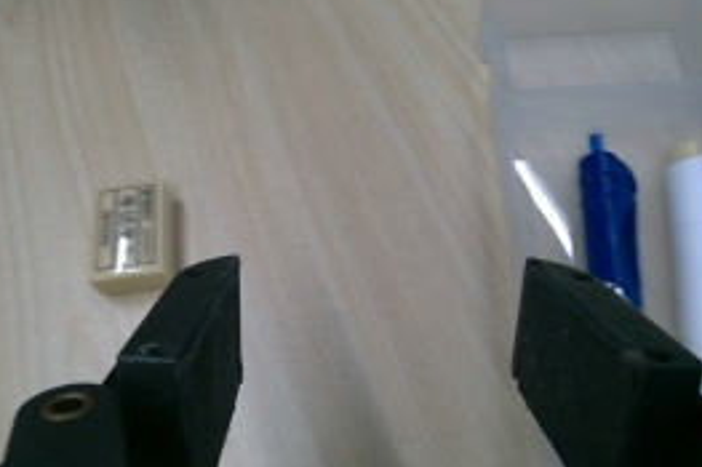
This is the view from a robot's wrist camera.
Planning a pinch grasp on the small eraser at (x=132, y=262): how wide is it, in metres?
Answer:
Approximately 0.022 metres.
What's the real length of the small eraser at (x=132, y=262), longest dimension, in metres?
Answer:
Approximately 0.033 metres.
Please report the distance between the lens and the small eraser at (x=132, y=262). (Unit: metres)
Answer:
Approximately 0.168 metres.
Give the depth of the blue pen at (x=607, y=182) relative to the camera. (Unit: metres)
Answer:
Approximately 0.170 metres.
